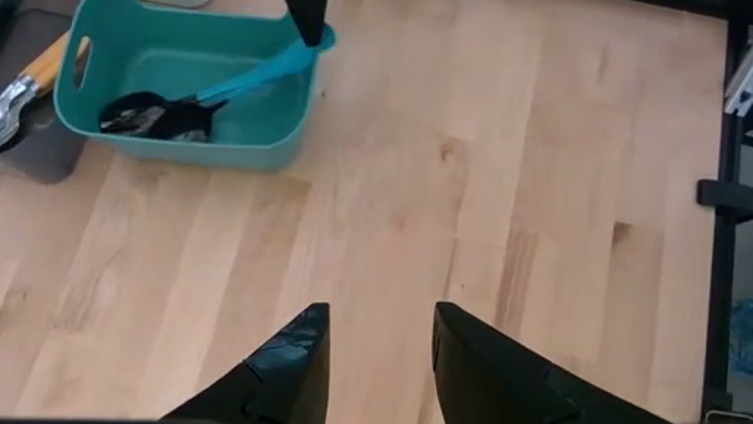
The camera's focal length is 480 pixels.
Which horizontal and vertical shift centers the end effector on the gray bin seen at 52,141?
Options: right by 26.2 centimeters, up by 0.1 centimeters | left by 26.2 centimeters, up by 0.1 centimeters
left by 26.2 centimeters, up by 0.1 centimeters
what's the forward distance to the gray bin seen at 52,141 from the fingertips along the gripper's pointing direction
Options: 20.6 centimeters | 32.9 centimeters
32.9 centimeters
